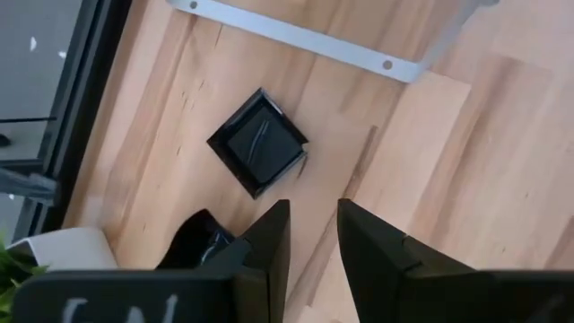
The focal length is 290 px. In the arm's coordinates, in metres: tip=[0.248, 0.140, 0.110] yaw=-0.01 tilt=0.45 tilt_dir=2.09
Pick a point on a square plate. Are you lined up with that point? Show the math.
Square plate: at (258, 143)
Going straight down, the gripper lands at: (339, 195)
Gap right in the picture ~ -0.064 m
Gap up in the picture ~ 0.041 m
Picture right, in the arm's axes = (cos(yaw), sin(yaw)) = (cos(-0.01), sin(-0.01)) = (1.000, -0.010)
Picture up, in the arm's axes = (-sin(yaw), cos(yaw)) = (0.010, 1.000)
Move = gap right * picture right + gap up * picture up = -0.064 * (1.000, -0.010) + 0.041 * (0.010, 1.000) = (-0.064, 0.042) m
New position = tip + move = (0.248, 0.140) + (-0.064, 0.042) = (0.184, 0.182) m
Distance to move = sqrt((-0.064)**2 + 0.042**2) = 0.077 m
Lined up (within 0.02 m)? 0.077 >= 0.02, so no
